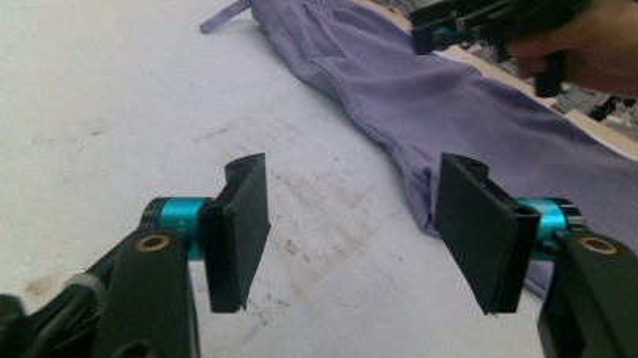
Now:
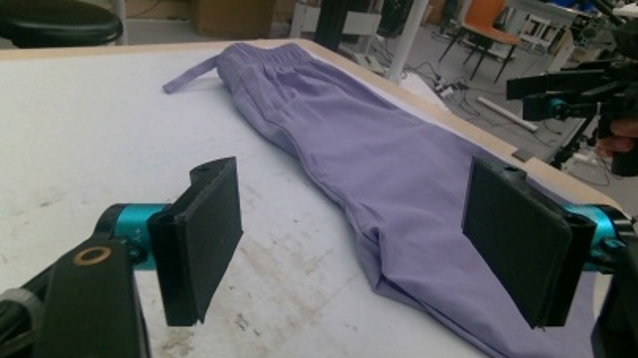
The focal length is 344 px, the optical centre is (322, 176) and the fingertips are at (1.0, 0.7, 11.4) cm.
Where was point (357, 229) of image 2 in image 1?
[407, 169]
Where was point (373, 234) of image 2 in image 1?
[424, 174]
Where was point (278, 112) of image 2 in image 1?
[320, 53]
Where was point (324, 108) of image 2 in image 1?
[365, 51]
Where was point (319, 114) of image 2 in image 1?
[362, 57]
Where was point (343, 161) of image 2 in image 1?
[388, 104]
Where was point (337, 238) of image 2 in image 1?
[379, 176]
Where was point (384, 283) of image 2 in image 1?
[429, 220]
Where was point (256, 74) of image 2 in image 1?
[296, 12]
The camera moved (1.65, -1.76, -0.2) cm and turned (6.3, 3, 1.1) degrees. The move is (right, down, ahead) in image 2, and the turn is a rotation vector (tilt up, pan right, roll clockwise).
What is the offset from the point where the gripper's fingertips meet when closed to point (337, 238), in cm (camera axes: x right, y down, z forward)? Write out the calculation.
In image 1: (379, 176)
Lens distortion: small
With the camera's turn undone = (379, 176) rotated by (-6.3, -3, -1.1) degrees = (361, 213)
Disparity in y = 213 - 238 = -25 px
Pixels from centre = 213 - 176 = 37 px
Depth = (focal length · move down - pixels from centre · move ahead) / disparity = (344 · (-1.76) - 37 · (-0.2)) / (-25) = (-605.44 - (-7.4)) / (-25) = -598.04 / (-25) = 23.9 cm
Right of the camera = (x - centre x) · depth / focal length = (337 - 322) · 23.9 / 344 = 1.0 cm
Down from the camera = (y - centre y) · depth / focal length = (238 - 176) · 23.9 / 344 = 4.3 cm
From the fingertips = (right, down, depth) - fingertips = (1.0, 4.3, 23.9) - (1.0, 0.7, 11.4) = (0.0, 3.6, 12.5) cm
Would the fingertips close on that exact spot? no
